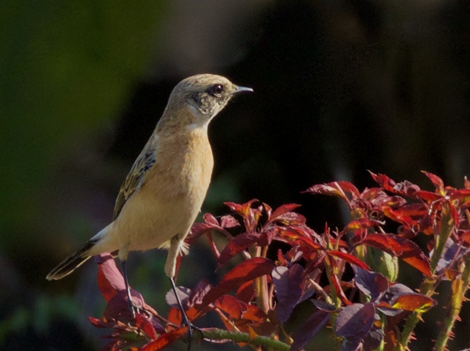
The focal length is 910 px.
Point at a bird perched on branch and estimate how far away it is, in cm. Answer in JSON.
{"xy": [164, 182], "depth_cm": 36.6}
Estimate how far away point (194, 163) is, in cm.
36.9
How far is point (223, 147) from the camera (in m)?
0.445
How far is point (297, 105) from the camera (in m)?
0.432
